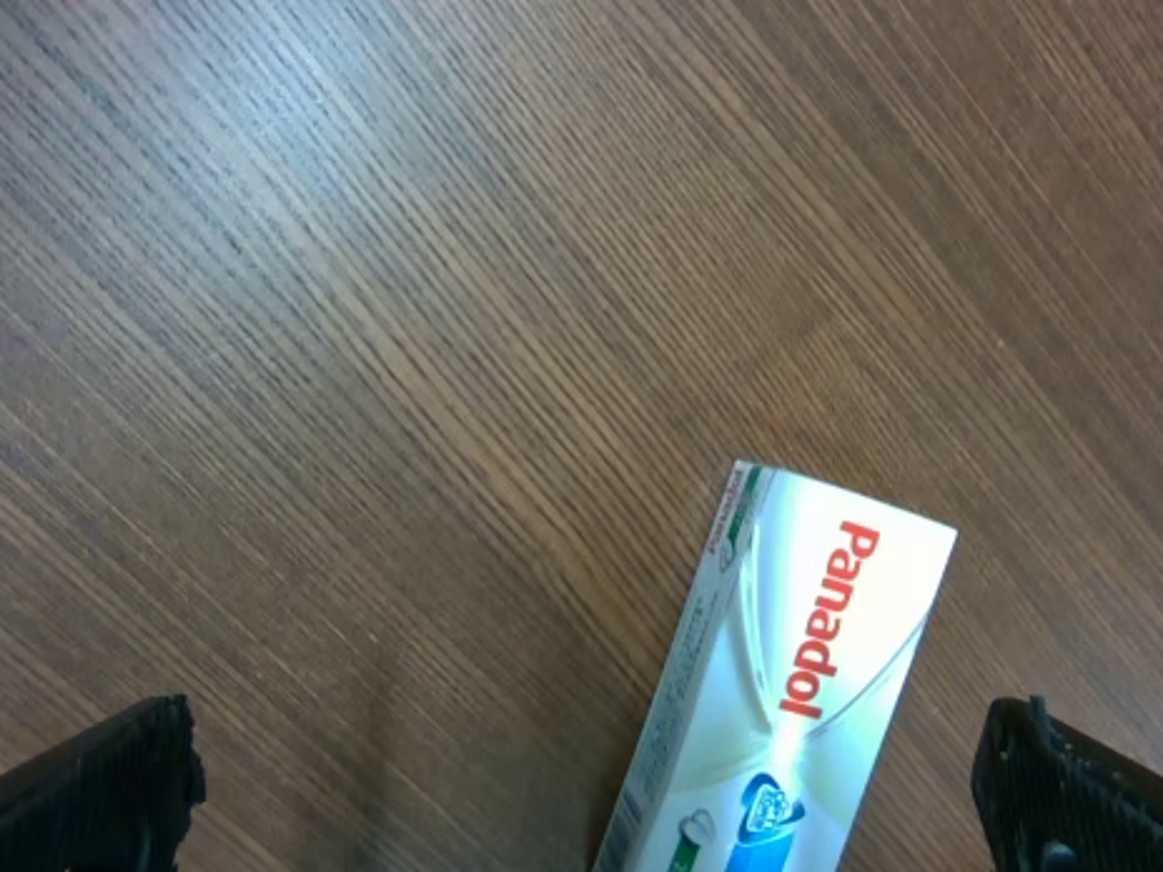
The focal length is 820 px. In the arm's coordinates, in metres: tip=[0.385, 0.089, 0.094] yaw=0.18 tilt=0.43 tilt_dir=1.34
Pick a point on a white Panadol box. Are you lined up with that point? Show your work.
White Panadol box: pixel (820, 572)
Spot straight below the gripper: (508, 563)
Error right in the picture ≈ 0.071 m
Error up in the picture ≈ 0.000 m
Picture right, in the arm's axes = (cos(yaw), sin(yaw)) = (cos(0.18), sin(0.18)) = (0.984, 0.179)
Picture up, in the arm's axes = (-sin(yaw), cos(yaw)) = (-0.179, 0.984)
Move = error right × picture right + error up × picture up = 0.071 × (0.984, 0.179) + 0.000 × (-0.179, 0.984) = (0.070, 0.013) m
Goal = tip + move = (0.385, 0.089) + (0.070, 0.013) = (0.455, 0.102) m
Length of the move = √(0.070² + 0.013²) = 0.071 m
Lined up (within 0.02 m)? 0.071 ≥ 0.02, so no
